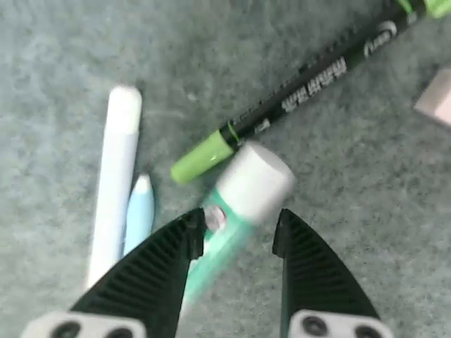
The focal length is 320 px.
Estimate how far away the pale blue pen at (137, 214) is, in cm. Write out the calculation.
True span ≈ 1.1 cm
Edge pixels: (127, 214), (154, 216)
Span in pixels = sqrt((154 - 127)^2 + (216 - 214)^2) = 27 px
Distance = focal length * true span / span in pixels = 320 * 1.1 / 27 = 13.0 cm
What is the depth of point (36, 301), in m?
0.152
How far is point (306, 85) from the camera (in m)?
0.098
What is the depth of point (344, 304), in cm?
8.2
